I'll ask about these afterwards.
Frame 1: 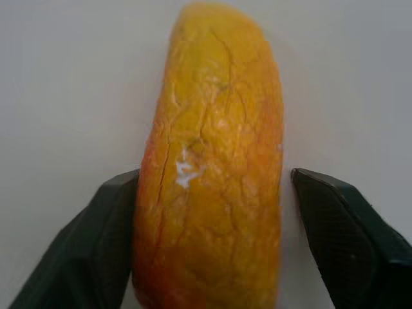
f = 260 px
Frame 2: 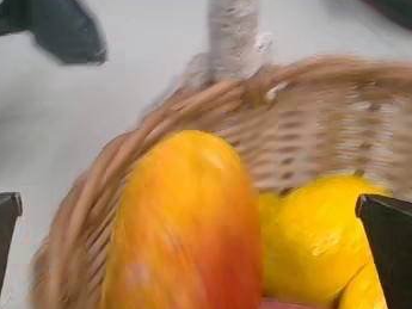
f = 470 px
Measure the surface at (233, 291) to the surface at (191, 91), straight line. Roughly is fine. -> About 9 cm
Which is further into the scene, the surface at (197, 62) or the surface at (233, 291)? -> The surface at (197, 62)
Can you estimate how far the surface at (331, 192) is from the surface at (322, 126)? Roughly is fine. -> About 3 cm
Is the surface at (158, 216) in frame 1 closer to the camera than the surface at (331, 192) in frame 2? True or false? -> True
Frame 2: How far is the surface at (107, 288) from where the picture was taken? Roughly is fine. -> About 12 cm
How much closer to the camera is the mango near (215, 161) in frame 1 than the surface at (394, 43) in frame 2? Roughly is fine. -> 36 cm
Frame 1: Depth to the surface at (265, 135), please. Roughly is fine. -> About 7 cm
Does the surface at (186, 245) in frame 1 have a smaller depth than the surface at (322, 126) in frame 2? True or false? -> True
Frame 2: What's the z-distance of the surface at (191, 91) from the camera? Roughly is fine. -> About 19 cm
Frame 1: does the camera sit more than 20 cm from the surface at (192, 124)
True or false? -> False
